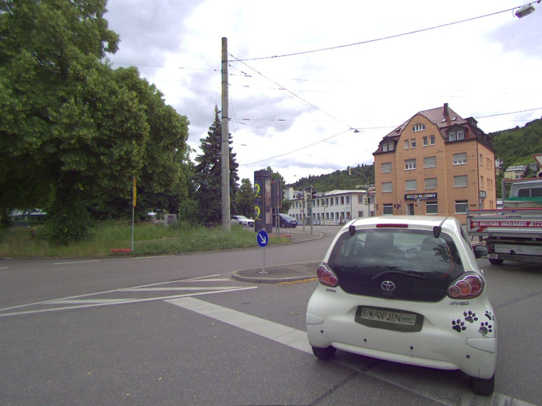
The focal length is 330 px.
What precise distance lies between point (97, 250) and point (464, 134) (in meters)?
49.9

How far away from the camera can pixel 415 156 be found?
5225 cm

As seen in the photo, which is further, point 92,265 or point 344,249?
point 92,265

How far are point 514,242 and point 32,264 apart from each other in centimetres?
1434

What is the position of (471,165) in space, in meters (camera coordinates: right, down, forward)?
(28.64, -5.09, 47.18)

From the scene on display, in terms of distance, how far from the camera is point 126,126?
15360mm

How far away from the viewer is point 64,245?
1514 cm

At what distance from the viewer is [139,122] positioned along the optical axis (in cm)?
1556

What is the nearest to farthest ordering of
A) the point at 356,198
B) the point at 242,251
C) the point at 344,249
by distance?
the point at 344,249
the point at 242,251
the point at 356,198

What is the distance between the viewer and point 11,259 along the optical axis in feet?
43.8

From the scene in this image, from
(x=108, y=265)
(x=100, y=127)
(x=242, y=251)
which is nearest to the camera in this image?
(x=108, y=265)

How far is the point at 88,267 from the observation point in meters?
10.0

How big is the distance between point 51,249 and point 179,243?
5605 mm

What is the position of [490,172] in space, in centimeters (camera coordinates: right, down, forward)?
(3707, -503, 5589)

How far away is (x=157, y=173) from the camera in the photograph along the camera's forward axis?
19.4m

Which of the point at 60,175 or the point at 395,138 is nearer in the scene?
the point at 60,175

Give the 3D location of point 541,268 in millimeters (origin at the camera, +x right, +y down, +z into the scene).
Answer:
(6594, 1523, 8013)

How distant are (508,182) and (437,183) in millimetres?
43725

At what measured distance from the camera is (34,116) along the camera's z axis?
47.3 feet

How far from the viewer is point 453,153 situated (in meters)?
49.1

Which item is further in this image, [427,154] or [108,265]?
[427,154]

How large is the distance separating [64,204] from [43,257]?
3609 millimetres

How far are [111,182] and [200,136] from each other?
16936 mm
